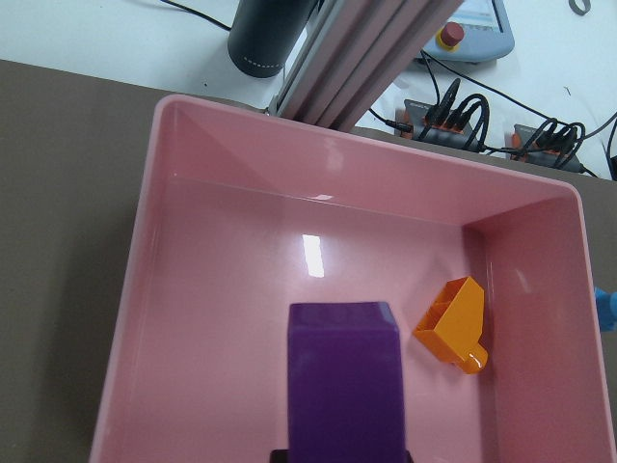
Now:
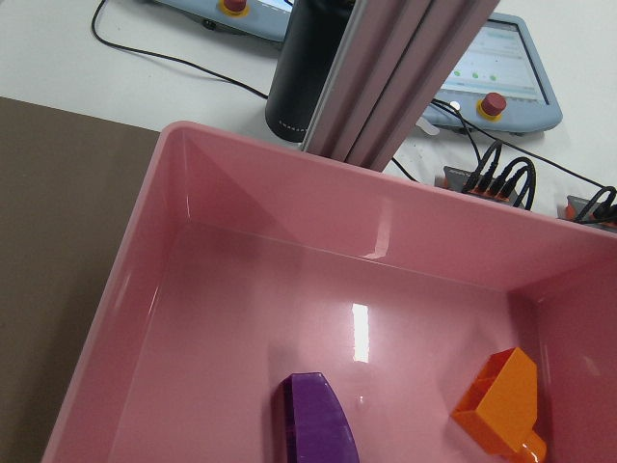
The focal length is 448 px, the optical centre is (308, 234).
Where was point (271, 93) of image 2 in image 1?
[233, 30]
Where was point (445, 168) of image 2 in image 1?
[406, 101]
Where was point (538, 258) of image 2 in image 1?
[489, 200]
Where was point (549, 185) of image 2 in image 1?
[498, 114]
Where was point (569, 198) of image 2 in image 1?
[516, 126]
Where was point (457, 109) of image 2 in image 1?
hidden
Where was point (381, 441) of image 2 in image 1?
hidden
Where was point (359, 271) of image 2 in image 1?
[333, 216]
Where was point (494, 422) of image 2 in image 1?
[448, 338]
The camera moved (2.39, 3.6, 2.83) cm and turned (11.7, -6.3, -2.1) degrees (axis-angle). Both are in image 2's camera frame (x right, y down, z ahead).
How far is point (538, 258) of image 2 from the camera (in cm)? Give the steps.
Same point in image 1: (489, 200)
Lens distortion: small
Without the rotation = (489, 200) rotated by (-11.7, 6.3, 2.1) degrees = (550, 301)
Parallax in y = 301 - 258 = 43 px
Pixels from centre = 301 - 234 = 67 px
Depth = (focal length * move down - pixels from centre * move ahead) / parallax = (448 * 3.6 - 67 * 2.83) / 43 = (1612.8 - 189.61) / 43 = 1423.19 / 43 = 33.1 cm
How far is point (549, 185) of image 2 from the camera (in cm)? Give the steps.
Same point in image 1: (498, 114)
Lens distortion: small
Without the rotation = (498, 114) rotated by (-11.7, 6.3, 2.1) degrees = (555, 212)
Parallax in y = 212 - 185 = 27 px
Pixels from centre = 212 - 234 = -22 px
Depth = (focal length * move down - pixels from centre * move ahead) / parallax = (448 * 3.6 - (-22) * 2.83) / 27 = (1612.8 - (-62.26)) / 27 = 1675.06 / 27 = 62.0 cm
